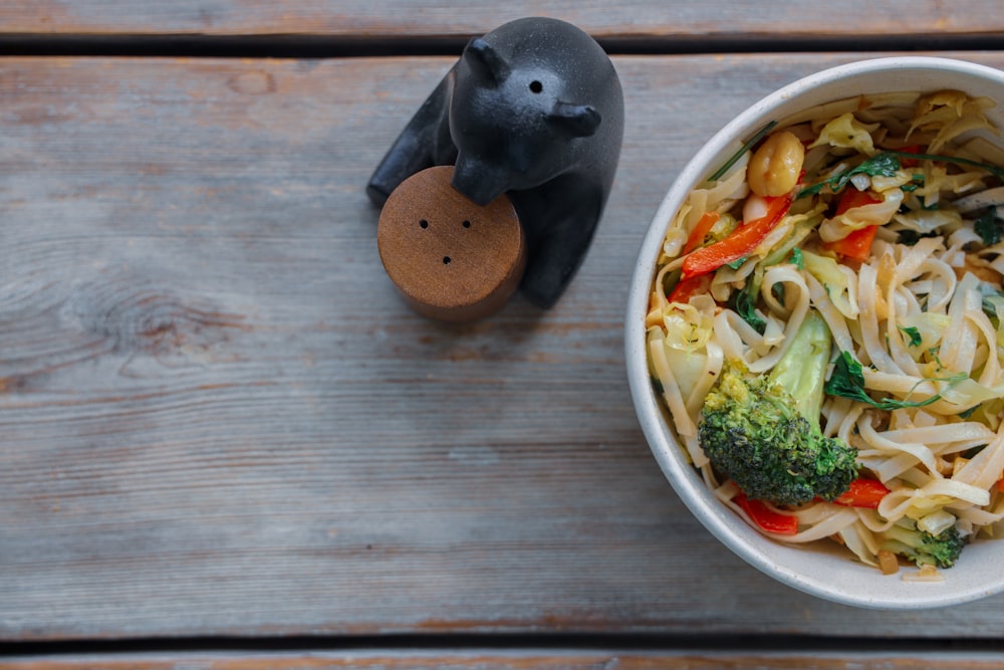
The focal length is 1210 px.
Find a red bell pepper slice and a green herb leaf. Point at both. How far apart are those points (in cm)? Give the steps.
Red bell pepper slice: pixel (736, 241), depth ≈ 37.1 cm
Green herb leaf: pixel (855, 386), depth ≈ 38.0 cm
Gap across the image ≈ 6.0 cm
Depth gap = 38.0 − 37.1 = 0.9 cm
Straight-line distance = √(gap across the image² + depth gap²) = √(6.0² + 0.9²) = 6.1 cm
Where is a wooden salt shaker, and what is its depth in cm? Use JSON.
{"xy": [451, 248], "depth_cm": 36.9}
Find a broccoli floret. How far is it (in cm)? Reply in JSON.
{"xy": [778, 426], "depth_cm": 35.7}
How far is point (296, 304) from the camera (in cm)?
42.7
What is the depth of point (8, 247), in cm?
43.2
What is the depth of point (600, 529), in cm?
42.6
